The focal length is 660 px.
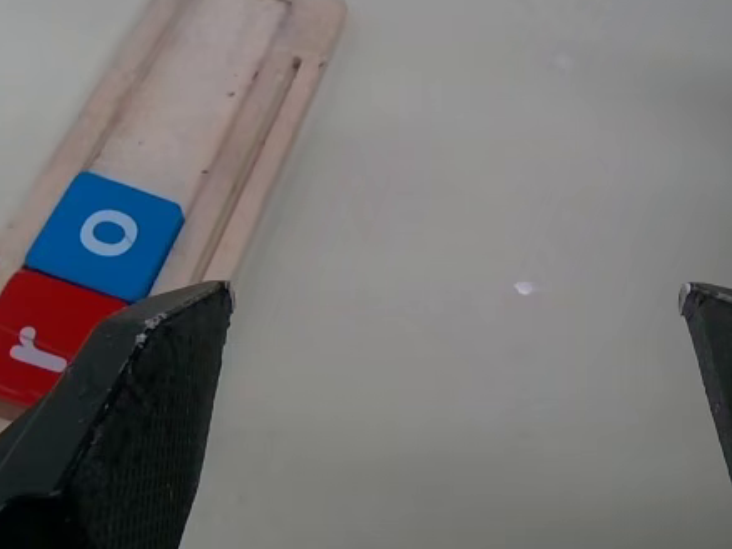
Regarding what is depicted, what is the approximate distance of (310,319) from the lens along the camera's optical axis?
17.3cm

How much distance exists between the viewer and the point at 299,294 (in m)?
0.175

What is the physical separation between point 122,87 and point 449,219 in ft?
0.335

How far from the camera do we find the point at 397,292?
0.591ft

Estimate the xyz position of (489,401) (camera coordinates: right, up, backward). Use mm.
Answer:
(32, -33, -172)

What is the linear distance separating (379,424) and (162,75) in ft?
0.398

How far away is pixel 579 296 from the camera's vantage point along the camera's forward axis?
0.620 feet

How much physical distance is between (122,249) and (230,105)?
54 mm

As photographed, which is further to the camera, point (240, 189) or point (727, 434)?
point (240, 189)

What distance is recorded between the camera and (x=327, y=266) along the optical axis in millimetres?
180

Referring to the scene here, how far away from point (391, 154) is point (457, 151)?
2.1cm

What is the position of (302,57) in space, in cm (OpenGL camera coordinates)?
(-1.9, 6.7, -20.3)

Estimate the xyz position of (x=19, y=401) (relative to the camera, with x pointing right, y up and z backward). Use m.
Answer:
(-0.079, -0.029, -0.155)

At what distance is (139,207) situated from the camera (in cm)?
17.8

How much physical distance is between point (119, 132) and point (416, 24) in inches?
4.02

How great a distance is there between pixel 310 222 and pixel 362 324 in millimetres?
32

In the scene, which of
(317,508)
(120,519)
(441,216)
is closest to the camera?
(120,519)

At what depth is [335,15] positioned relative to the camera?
0.694 ft

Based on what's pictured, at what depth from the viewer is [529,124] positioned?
0.693 feet

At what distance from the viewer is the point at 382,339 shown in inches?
6.85

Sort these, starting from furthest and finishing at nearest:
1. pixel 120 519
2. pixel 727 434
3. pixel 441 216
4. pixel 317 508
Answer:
pixel 441 216 > pixel 317 508 > pixel 727 434 > pixel 120 519

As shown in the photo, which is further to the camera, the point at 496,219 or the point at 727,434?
the point at 496,219

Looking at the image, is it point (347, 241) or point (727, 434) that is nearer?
point (727, 434)
